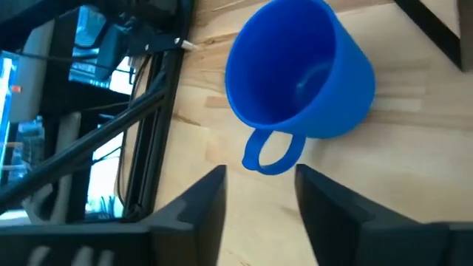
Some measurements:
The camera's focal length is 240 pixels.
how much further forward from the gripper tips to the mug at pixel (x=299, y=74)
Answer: 12.9 cm
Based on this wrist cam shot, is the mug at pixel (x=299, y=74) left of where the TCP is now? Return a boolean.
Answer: false
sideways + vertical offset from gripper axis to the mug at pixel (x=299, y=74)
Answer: 4.2 cm right, 2.9 cm up
